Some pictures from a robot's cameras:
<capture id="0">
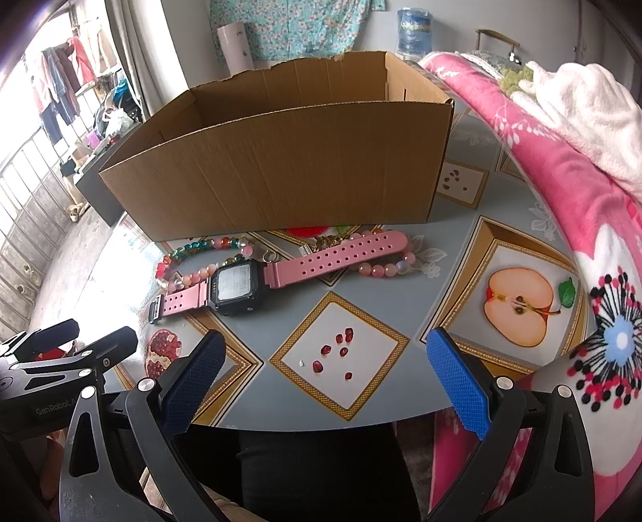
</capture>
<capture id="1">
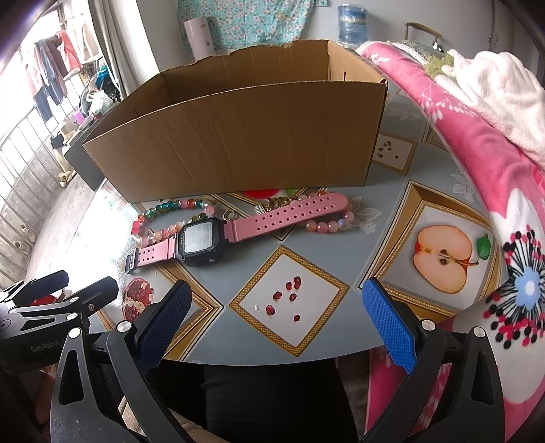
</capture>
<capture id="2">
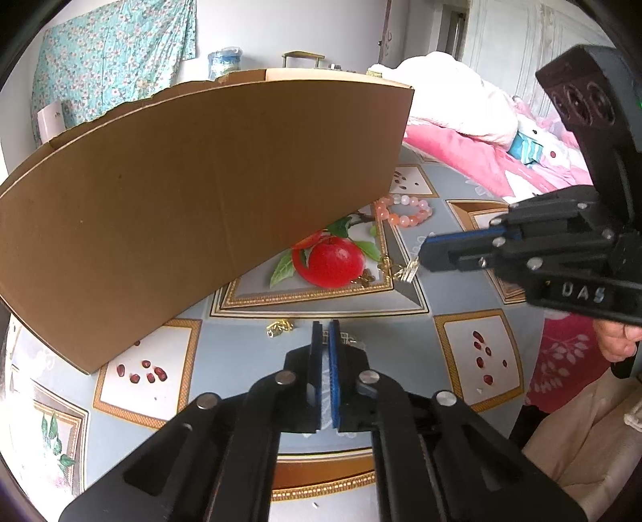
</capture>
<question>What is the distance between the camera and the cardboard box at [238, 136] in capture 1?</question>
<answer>16.2 cm.</answer>
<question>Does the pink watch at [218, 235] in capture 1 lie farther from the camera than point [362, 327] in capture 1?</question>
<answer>Yes.</answer>
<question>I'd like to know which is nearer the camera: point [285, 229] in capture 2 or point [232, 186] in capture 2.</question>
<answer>Point [232, 186] in capture 2.</answer>
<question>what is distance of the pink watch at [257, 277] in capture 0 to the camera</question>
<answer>17.1 cm.</answer>
